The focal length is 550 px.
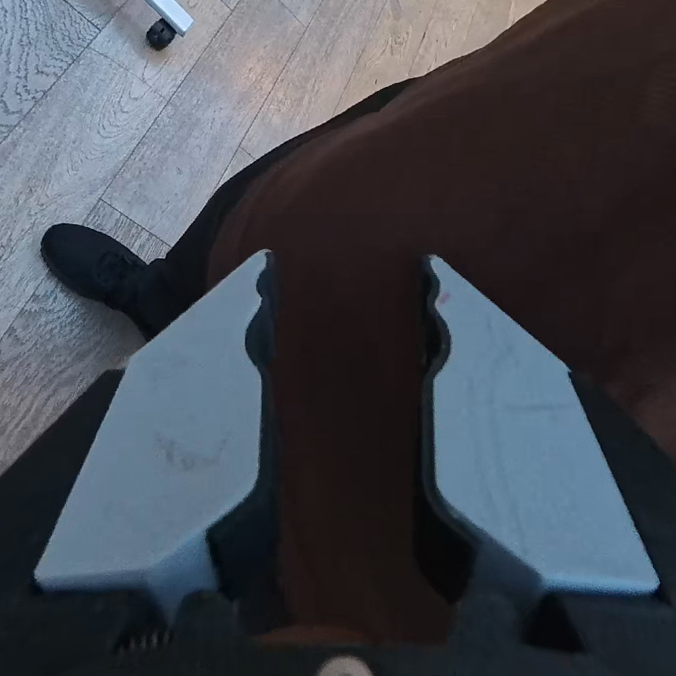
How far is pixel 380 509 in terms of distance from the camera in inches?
7.42

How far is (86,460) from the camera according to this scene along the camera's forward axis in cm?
7.9

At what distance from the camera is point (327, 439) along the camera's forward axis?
7.94 inches

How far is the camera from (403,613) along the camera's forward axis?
0.620 ft

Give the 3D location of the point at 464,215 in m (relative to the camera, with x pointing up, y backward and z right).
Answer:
(0.039, -0.168, 0.040)

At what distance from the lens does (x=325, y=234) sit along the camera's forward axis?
0.206m

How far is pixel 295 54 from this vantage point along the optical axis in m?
1.348

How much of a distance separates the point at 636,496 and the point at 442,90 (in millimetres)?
165

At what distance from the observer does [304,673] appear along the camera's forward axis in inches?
2.09

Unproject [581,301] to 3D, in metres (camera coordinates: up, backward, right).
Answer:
(0.010, -0.144, 0.066)

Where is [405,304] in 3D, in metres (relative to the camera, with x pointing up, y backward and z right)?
(0.012, -0.178, 0.023)

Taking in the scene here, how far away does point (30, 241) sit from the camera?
2.946 feet

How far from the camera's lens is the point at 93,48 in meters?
1.016
